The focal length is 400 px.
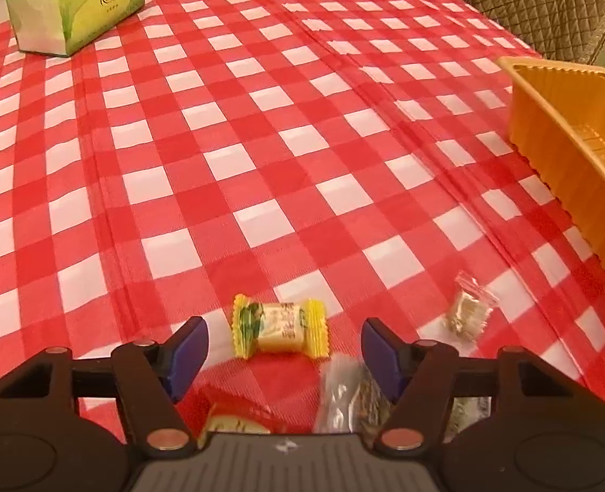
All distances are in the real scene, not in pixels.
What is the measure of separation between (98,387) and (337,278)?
0.494 feet

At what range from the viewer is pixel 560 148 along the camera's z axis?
248 mm

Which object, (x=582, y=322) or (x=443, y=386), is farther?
(x=582, y=322)

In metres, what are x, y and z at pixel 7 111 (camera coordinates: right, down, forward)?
(-0.264, -0.118, 0.272)

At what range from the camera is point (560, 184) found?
0.871 ft

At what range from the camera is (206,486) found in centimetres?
4.9

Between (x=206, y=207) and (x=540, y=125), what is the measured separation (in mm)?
253

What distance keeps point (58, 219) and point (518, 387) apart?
0.25 meters

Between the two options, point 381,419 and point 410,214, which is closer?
point 381,419

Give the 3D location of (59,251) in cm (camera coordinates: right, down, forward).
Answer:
(-14.2, 0.5, 20.3)

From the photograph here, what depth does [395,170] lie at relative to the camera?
270 millimetres

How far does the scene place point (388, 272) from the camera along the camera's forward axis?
8.75 inches

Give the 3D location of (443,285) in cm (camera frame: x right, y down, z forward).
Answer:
(8.1, 2.3, 22.0)

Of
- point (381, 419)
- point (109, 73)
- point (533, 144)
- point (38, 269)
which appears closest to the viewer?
point (381, 419)

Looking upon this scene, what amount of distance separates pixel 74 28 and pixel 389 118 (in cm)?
31.8

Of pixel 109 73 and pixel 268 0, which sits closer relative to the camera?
pixel 109 73

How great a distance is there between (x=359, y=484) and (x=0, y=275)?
0.23 meters

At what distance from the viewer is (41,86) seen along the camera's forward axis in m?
0.29

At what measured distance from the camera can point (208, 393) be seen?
173 millimetres

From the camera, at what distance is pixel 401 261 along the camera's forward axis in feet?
0.75

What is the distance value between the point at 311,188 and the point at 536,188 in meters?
0.19

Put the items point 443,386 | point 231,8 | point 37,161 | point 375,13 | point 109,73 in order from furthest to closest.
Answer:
point 375,13
point 231,8
point 109,73
point 37,161
point 443,386

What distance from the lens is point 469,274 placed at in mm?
226
